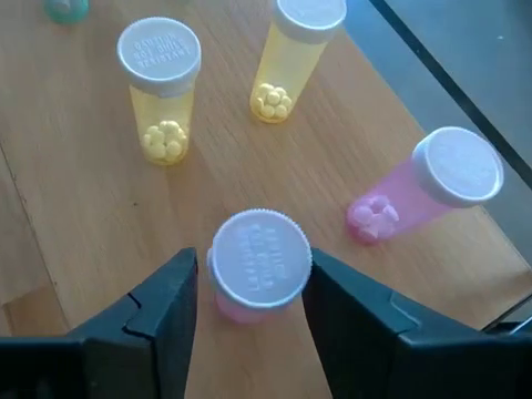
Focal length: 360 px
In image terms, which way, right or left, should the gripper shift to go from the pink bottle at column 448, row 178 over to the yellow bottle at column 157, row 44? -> Left
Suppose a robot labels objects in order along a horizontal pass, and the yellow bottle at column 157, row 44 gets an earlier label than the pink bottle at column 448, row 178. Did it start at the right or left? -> Left
